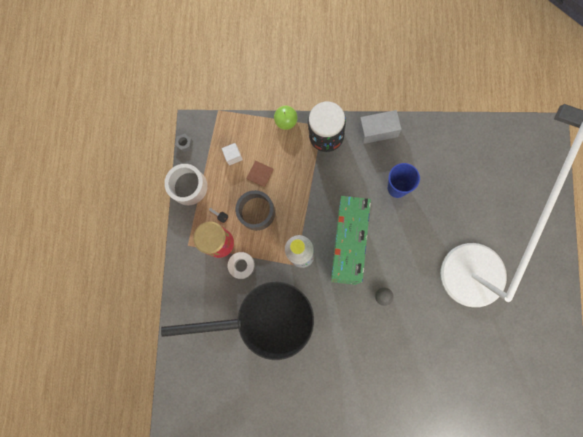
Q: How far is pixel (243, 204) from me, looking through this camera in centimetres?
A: 114.2 centimetres.
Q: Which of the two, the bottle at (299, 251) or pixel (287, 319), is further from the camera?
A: Pixel (287, 319).
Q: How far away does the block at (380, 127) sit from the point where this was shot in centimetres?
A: 111.5 centimetres.
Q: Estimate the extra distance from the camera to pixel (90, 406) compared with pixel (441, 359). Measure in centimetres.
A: 76.2 centimetres.
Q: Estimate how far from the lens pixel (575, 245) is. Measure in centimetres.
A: 108.5 centimetres.
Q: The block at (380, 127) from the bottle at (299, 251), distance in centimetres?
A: 39.4 centimetres.
